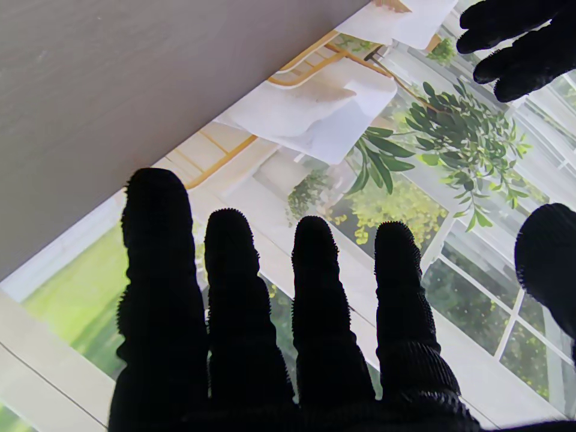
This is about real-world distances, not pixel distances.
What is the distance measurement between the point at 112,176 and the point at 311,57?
467mm

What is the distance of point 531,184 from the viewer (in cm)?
65.9

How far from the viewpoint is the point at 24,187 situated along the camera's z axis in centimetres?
31.8

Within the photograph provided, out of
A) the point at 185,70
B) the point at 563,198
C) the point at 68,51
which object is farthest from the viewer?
the point at 563,198

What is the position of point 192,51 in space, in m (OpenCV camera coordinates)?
(-0.105, -0.183, 0.370)

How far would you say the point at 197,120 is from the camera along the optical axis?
542 mm

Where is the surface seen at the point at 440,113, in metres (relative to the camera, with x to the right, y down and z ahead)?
(0.335, -0.226, 0.696)

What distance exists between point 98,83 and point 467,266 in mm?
582

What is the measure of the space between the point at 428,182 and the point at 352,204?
0.17 meters

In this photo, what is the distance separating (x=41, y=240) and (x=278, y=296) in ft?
1.02

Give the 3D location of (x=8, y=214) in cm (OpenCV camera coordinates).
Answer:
(-26.8, -0.2, 33.3)

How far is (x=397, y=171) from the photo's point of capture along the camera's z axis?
1.971ft

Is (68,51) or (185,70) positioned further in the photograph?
(185,70)

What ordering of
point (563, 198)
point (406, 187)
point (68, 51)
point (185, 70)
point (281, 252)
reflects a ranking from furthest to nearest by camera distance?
point (563, 198)
point (406, 187)
point (281, 252)
point (185, 70)
point (68, 51)

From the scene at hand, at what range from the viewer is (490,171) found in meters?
0.65

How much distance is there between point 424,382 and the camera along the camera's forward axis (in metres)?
0.09

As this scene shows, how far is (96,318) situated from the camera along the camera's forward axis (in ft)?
1.43

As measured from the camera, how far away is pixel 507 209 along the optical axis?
61.6cm

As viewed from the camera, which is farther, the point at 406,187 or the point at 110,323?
the point at 406,187

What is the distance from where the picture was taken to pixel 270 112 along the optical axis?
1.996ft

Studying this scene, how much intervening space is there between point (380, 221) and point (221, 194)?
269 mm

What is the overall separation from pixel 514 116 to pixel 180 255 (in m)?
0.92

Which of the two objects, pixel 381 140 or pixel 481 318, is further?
pixel 381 140
